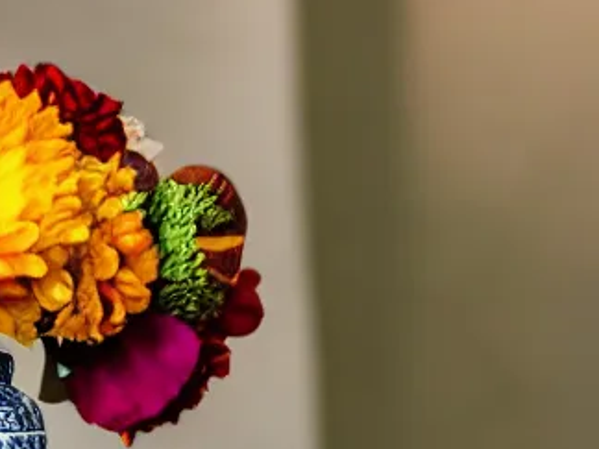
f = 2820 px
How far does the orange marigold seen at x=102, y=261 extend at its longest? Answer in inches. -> That's around 3.3 inches.
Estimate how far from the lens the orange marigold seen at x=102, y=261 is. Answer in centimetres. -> It's 125.7 centimetres away.
